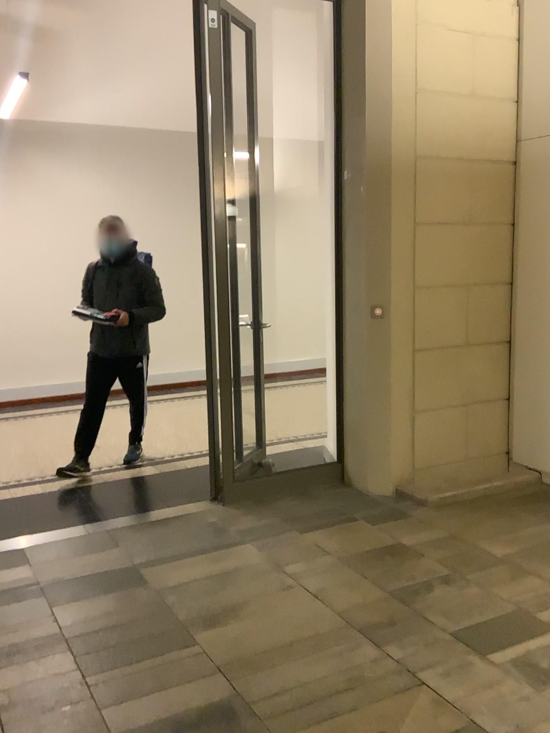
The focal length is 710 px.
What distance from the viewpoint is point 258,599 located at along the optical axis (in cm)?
321

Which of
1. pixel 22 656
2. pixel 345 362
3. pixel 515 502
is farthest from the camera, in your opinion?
pixel 345 362

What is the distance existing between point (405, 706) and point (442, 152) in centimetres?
322

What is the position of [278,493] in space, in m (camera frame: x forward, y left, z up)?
(4.58, -0.02, -0.81)

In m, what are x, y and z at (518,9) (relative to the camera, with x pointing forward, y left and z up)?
(4.49, -1.57, 2.29)

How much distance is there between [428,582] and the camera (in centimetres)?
331

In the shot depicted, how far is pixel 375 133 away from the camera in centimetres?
421

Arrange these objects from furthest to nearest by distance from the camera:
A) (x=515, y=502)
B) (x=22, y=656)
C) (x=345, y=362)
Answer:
(x=345, y=362)
(x=515, y=502)
(x=22, y=656)

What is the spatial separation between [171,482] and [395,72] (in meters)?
2.94

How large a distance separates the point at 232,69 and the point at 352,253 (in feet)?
4.86

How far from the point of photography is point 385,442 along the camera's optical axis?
4.44m

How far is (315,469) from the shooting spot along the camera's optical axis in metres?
5.00

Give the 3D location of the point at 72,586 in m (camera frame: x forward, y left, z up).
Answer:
(3.35, 0.95, -1.02)

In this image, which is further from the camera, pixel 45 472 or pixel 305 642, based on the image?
pixel 45 472

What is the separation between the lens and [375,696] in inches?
98.1

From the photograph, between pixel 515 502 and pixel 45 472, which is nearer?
pixel 515 502

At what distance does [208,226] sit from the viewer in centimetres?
420

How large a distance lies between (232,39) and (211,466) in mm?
2769

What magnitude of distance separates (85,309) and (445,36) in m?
2.91

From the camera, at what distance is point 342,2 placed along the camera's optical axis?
4269mm

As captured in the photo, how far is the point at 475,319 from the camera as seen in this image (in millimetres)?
4702

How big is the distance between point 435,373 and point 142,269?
2125 millimetres

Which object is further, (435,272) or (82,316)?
(82,316)
